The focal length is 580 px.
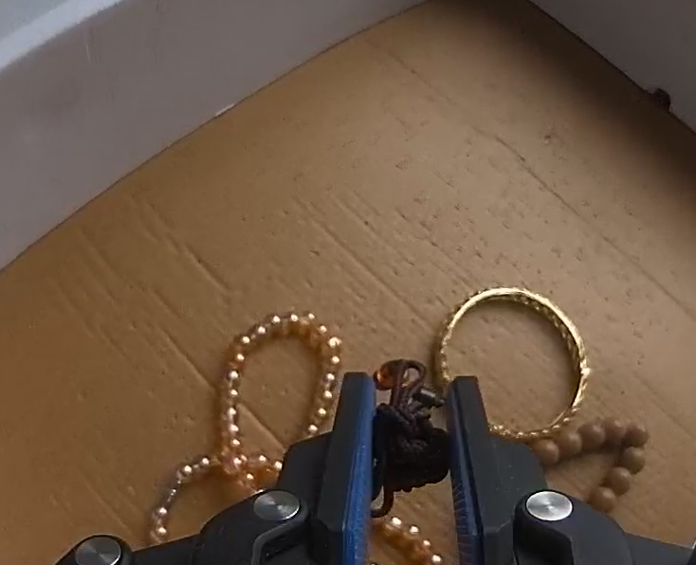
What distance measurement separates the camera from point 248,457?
7.65 inches

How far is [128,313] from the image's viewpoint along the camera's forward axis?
0.213 metres

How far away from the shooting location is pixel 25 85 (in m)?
0.158

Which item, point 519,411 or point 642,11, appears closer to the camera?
point 519,411

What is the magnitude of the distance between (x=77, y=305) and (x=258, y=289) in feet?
0.239

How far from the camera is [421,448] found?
0.107 m

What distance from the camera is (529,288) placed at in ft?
0.795

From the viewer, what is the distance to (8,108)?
0.159 meters

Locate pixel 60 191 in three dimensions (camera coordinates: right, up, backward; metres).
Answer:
(-0.115, 0.034, -0.210)

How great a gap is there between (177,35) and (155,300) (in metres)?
0.100

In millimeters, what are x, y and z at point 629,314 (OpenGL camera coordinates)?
(127, -16, -245)

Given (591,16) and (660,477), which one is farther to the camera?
(591,16)

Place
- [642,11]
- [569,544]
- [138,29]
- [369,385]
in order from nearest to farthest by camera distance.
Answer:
[569,544] < [369,385] < [138,29] < [642,11]

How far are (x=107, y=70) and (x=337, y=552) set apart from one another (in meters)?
0.176

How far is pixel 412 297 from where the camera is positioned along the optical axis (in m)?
0.233

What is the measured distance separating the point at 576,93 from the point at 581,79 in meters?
0.016

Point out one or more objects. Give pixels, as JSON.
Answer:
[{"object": "gold bangle", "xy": [513, 364]}]

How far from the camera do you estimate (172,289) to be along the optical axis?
0.220 m
